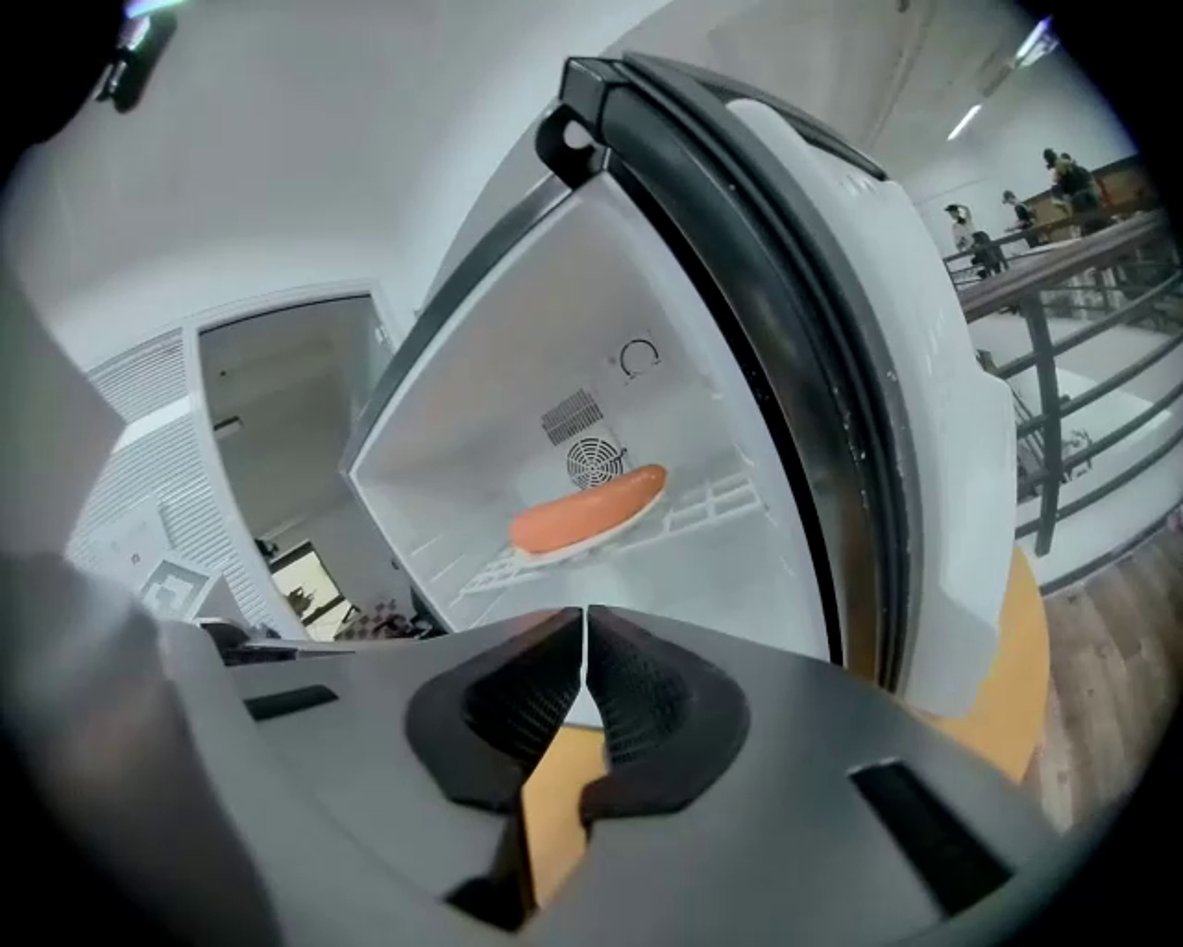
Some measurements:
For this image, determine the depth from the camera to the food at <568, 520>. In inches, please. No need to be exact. 10 inches
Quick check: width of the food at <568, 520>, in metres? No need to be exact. 0.04 metres
